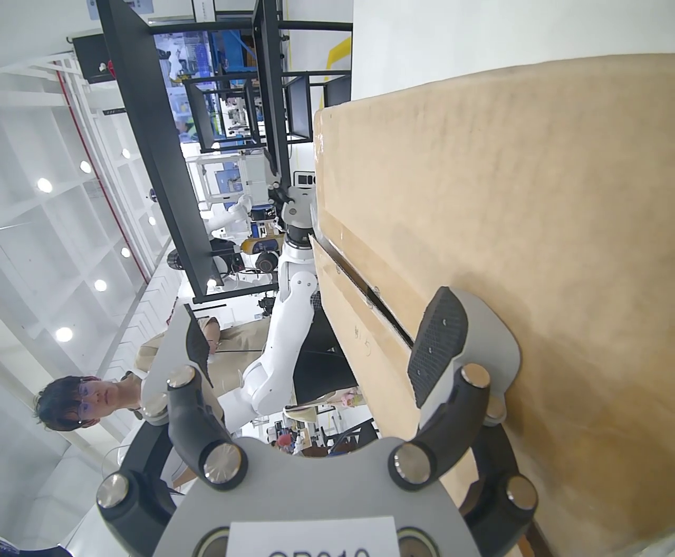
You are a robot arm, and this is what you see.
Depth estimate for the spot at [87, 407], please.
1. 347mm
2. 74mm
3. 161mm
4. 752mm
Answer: 4.
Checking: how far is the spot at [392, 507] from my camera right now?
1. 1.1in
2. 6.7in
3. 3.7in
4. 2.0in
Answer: 4.
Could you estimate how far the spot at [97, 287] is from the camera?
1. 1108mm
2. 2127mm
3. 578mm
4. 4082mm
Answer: 4.
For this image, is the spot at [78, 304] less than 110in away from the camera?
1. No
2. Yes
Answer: 1.
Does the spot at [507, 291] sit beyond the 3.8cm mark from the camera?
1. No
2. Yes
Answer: 2.
